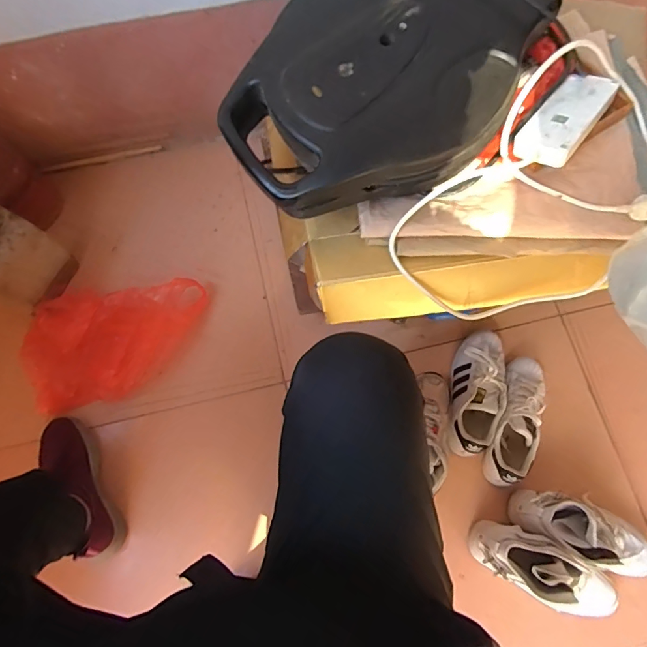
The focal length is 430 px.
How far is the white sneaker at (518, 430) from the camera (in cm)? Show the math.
Edge pixels: (533, 359), (501, 487)
True size parallel to the image plane: about 25.0 cm
Apparent size = sqrt((533 - 501)^2 + (487 - 359)^2) = 132 px
Depth = focal length * true size / apparent size = 430 * 25.0 / 132 = 81.4 cm
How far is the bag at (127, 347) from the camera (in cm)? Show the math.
Edge pixels: (21, 355), (208, 308)
True size parallel to the image plane: about 39.3 cm
Apparent size = sqrt((208 - 21)^2 + (355 - 308)^2) = 193 px
Depth = focal length * true size / apparent size = 430 * 39.3 / 193 = 87.6 cm
